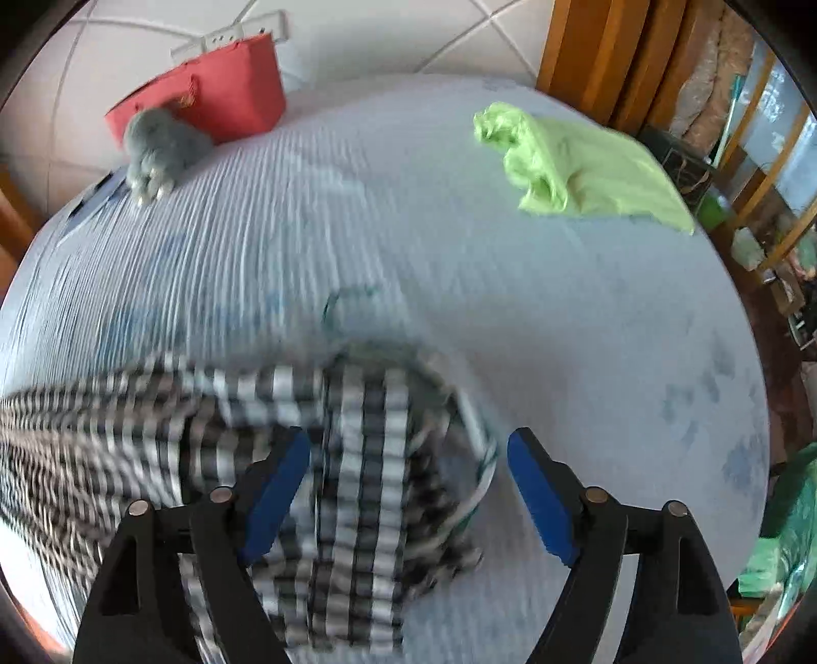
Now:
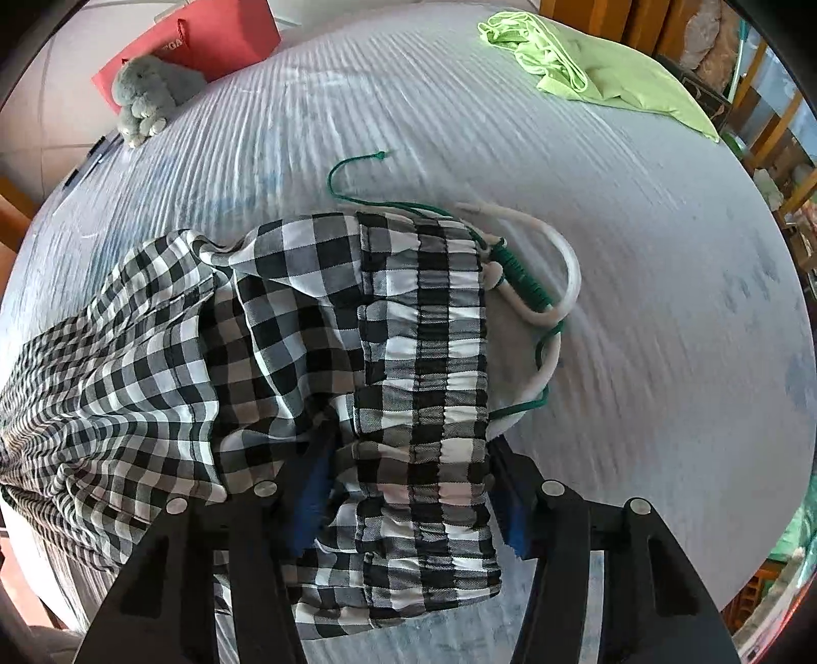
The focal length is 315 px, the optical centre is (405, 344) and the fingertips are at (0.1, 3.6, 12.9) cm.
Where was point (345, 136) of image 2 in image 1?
[340, 258]
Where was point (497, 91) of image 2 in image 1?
[481, 210]
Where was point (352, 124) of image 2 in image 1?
[347, 244]
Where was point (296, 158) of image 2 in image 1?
[297, 279]
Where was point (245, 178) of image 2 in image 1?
[250, 291]
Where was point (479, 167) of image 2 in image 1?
[454, 309]
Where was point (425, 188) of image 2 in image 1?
[404, 332]
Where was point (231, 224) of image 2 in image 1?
[238, 344]
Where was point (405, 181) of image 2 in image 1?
[388, 324]
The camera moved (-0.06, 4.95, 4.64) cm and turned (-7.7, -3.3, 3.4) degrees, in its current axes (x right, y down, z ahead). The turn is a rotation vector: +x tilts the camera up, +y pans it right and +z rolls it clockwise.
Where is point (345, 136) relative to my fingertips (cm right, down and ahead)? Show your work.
Match in image 1: (340, 258)
Lens distortion: too large to triangulate
Depth by eye ≈ 17.5 cm
Right of the camera ≈ -4.0 cm
Down from the camera ≈ -14.0 cm
From the fingertips = (right, down, depth) − fingertips = (-4.0, -14.0, 17.5) − (0.1, 3.6, 12.9) = (-4.1, -17.6, 4.6) cm
Would the fingertips close on that exact spot? no
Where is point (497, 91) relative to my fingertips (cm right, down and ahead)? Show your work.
Match in image 1: (481, 210)
Lens distortion: too large to triangulate
Depth by eye ≈ 18.6 cm
Right of the camera ≈ 7.4 cm
Down from the camera ≈ -20.6 cm
From the fingertips = (right, down, depth) − fingertips = (7.4, -20.6, 18.6) − (0.1, 3.6, 12.9) = (7.3, -24.2, 5.7) cm
Would the fingertips close on that exact spot? no
